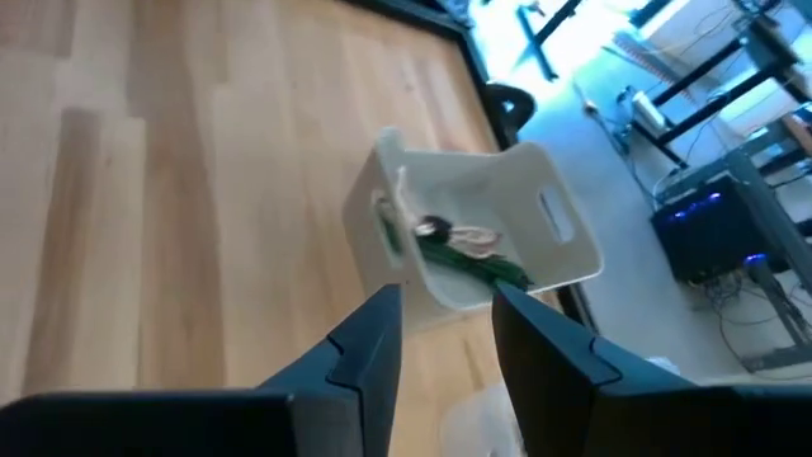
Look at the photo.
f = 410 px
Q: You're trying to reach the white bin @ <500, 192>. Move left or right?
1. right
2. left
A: 1
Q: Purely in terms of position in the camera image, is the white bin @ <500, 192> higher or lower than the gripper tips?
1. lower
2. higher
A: 2
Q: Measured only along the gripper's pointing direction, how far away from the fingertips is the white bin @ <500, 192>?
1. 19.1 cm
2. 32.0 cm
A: 2
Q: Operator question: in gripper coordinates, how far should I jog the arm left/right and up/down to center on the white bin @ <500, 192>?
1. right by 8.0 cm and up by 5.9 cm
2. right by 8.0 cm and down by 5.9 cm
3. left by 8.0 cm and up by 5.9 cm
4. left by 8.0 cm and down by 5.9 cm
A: 2
